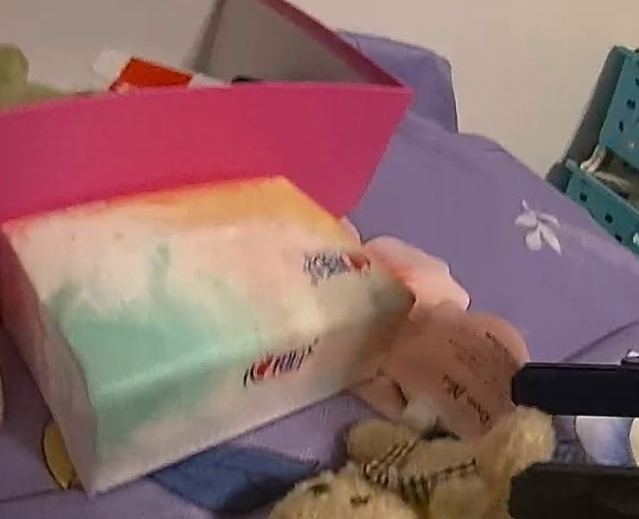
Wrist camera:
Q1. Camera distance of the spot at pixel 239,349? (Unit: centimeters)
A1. Estimated at 16.5 centimeters.

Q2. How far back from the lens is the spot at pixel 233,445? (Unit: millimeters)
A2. Approximately 188 millimeters.

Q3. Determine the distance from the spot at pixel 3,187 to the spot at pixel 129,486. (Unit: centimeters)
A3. Estimated: 10.6 centimeters.

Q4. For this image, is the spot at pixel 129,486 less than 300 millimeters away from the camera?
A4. yes

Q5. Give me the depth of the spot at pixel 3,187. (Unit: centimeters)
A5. Estimated at 17.1 centimeters.

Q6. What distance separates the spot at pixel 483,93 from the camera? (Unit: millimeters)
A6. 683 millimeters or so.

